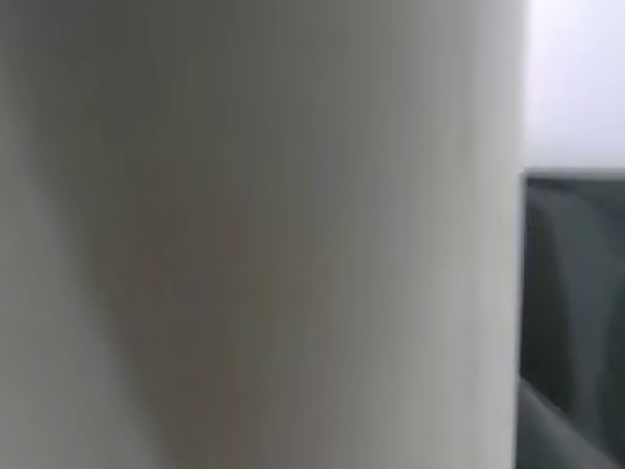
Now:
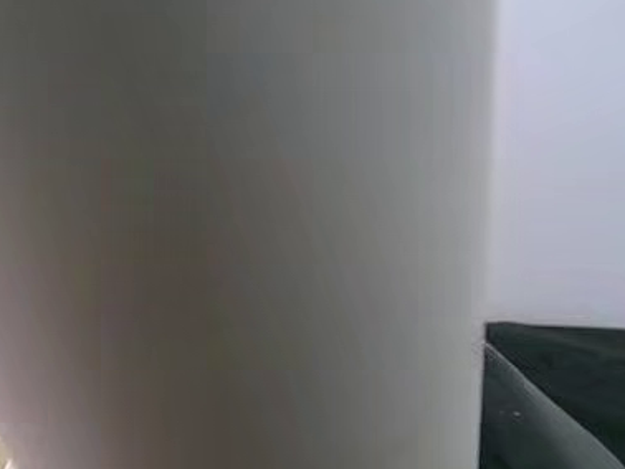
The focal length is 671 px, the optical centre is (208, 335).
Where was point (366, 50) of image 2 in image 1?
out of view
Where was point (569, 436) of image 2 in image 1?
on the gripper
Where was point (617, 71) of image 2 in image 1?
out of view
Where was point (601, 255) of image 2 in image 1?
out of view
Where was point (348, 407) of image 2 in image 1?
out of view
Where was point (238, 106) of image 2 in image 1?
out of view
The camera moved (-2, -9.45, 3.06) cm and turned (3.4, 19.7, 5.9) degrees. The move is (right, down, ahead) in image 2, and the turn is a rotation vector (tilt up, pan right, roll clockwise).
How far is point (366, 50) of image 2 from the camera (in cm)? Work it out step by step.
Same point in image 1: out of view, so can't triangulate
Estimated depth ≈ 4.3 cm
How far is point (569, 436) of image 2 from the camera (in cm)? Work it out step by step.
Same point in image 1: it moves with the camera, so can't triangulate
Estimated depth ≈ 6.8 cm
